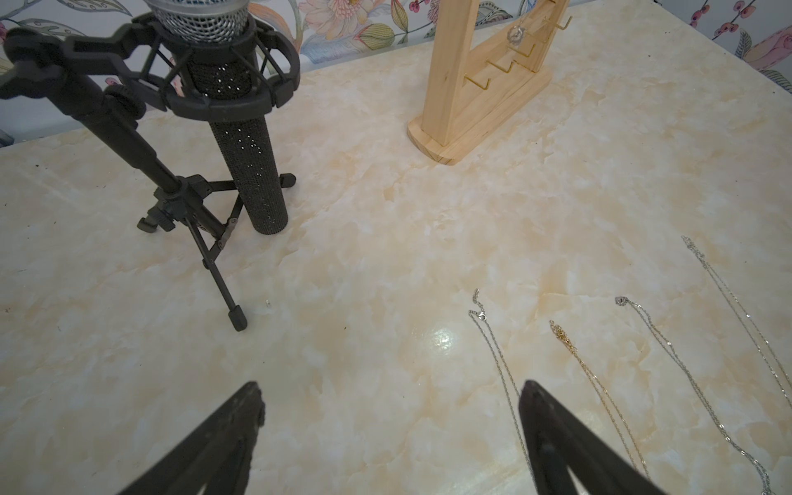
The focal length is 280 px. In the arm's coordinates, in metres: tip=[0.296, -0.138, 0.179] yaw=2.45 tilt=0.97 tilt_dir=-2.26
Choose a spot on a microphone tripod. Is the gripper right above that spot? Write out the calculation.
Microphone tripod: at (67, 88)
Where the gripper would land: (392, 401)
Error right in the picture ≈ -0.171 m
Error up in the picture ≈ 0.134 m
Picture right, in the arm's axes = (cos(yaw), sin(yaw)) = (cos(2.45), sin(2.45)) = (-0.770, 0.638)
Picture up, in the arm's axes = (-sin(yaw), cos(yaw)) = (-0.638, -0.770)
Move = error right × picture right + error up × picture up = -0.171 × (-0.770, 0.638) + 0.134 × (-0.638, -0.770) = (0.046, -0.212) m
Target = tip + move = (0.296, -0.138) + (0.046, -0.212) = (0.342, -0.350) m
Distance to move = √(0.046² + (-0.212)²) = 0.217 m
Lined up (within 0.02 m)? 0.217 ≥ 0.02, so no
